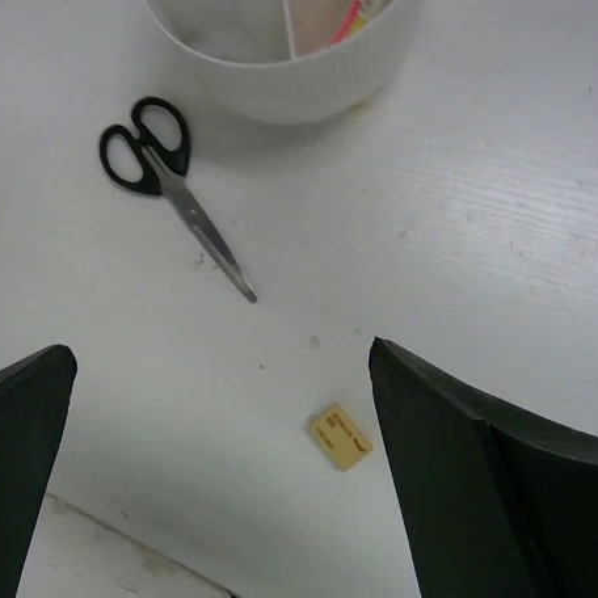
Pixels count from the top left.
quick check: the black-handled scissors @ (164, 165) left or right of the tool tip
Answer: In this image, the black-handled scissors @ (164, 165) sits on the gripper's left.
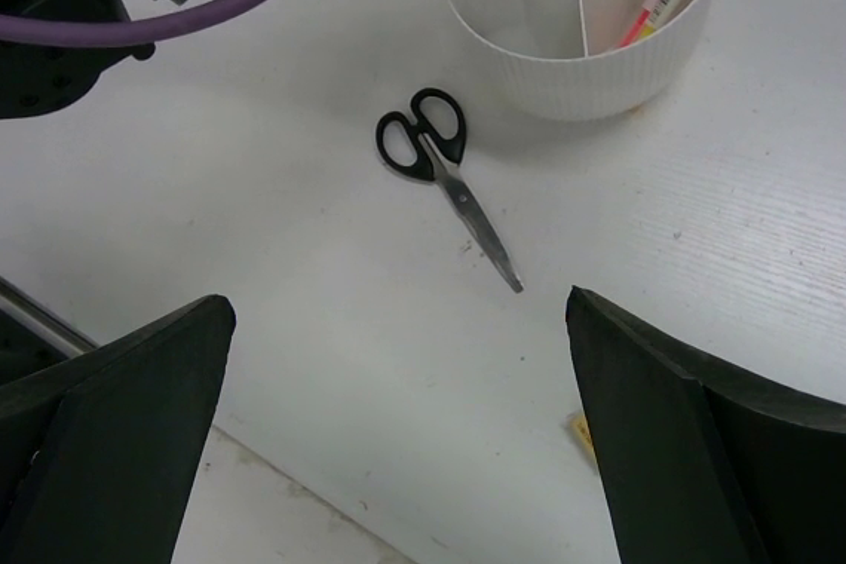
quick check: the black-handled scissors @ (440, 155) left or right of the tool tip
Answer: In this image, the black-handled scissors @ (440, 155) sits on the gripper's right.
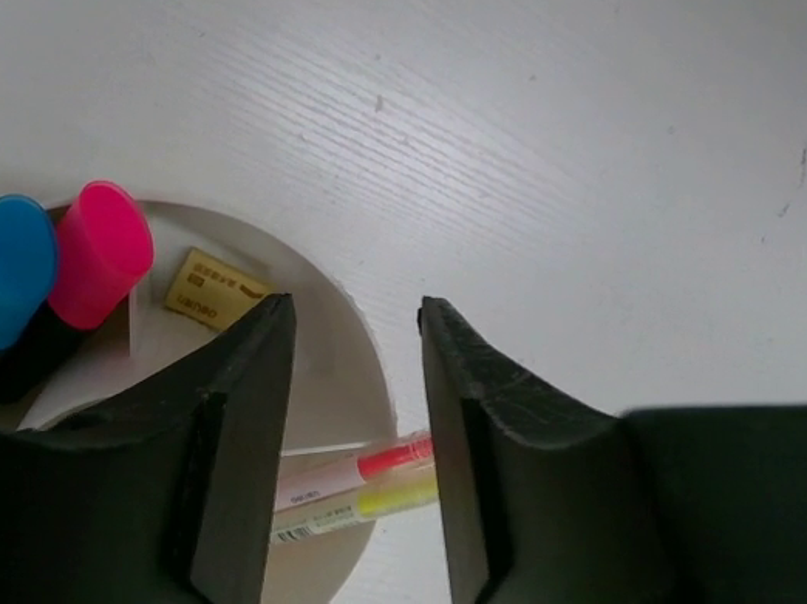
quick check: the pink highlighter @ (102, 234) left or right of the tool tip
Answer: In this image, the pink highlighter @ (102, 234) sits on the gripper's left.
